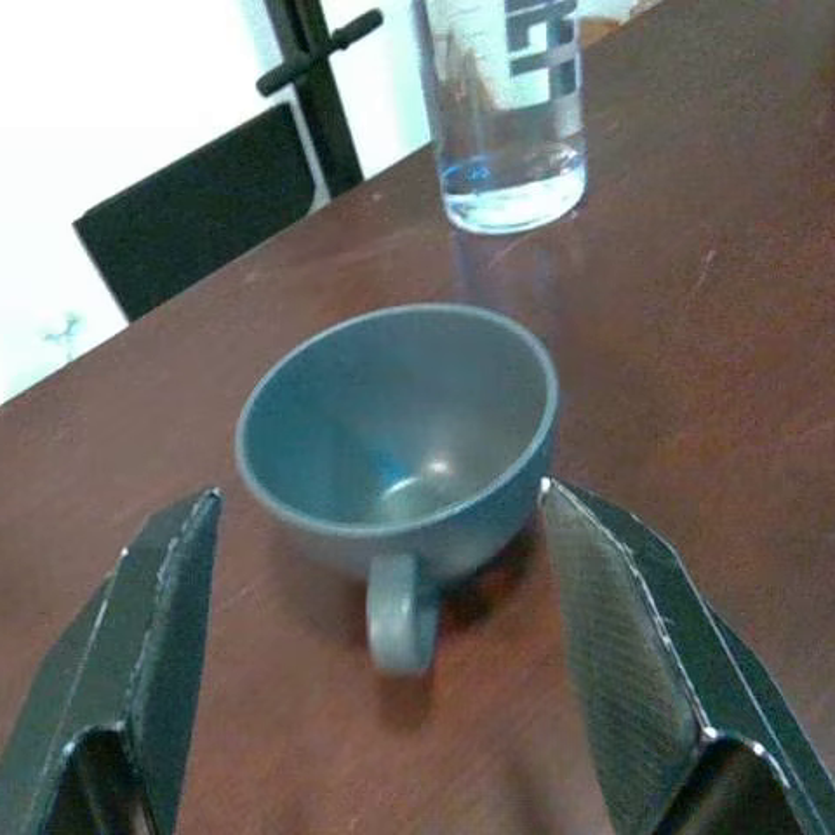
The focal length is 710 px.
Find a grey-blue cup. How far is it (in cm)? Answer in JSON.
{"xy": [392, 439], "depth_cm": 26.5}
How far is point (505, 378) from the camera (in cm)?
23.1
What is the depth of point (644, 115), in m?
0.438
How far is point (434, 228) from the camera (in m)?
0.417
